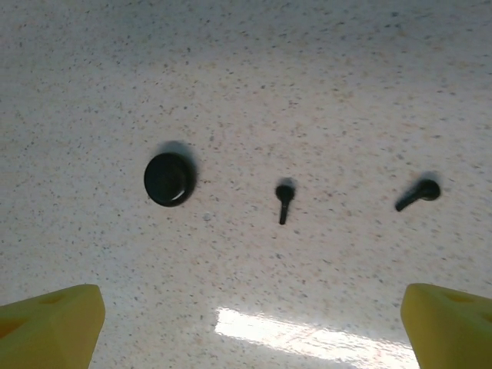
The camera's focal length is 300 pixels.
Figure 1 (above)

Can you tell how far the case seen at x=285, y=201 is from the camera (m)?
About 0.241 m
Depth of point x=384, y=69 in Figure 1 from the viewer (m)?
About 0.225 m
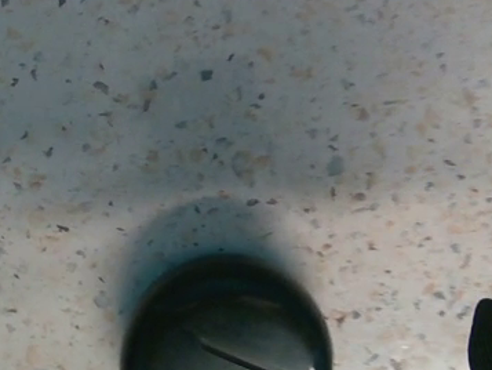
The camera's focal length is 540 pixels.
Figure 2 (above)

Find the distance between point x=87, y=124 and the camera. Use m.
About 0.128 m
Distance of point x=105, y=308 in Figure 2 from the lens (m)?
About 0.136 m
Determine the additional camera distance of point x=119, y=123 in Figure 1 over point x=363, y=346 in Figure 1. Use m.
About 0.060 m
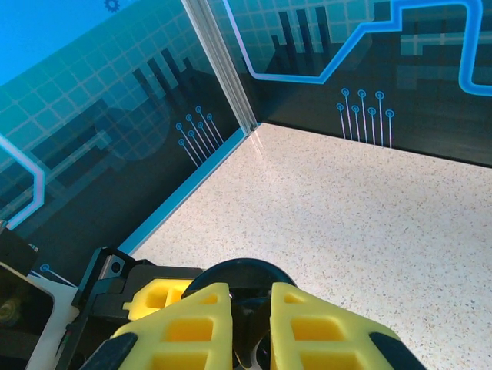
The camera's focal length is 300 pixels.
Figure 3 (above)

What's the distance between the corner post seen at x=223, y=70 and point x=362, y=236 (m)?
About 0.558 m
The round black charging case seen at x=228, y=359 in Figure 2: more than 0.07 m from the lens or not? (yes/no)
Yes
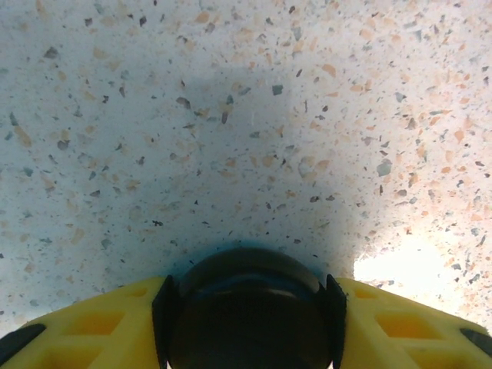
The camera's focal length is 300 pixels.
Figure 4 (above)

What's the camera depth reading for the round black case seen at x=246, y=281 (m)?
About 0.076 m
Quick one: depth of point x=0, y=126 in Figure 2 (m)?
About 0.126 m
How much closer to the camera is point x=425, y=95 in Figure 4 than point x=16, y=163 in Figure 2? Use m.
0.045 m
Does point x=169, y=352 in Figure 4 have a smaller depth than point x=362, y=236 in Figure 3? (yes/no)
Yes
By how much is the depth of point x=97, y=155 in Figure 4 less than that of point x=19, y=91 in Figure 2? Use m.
0.041 m
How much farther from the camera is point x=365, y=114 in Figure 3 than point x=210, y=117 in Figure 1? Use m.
0.366 m
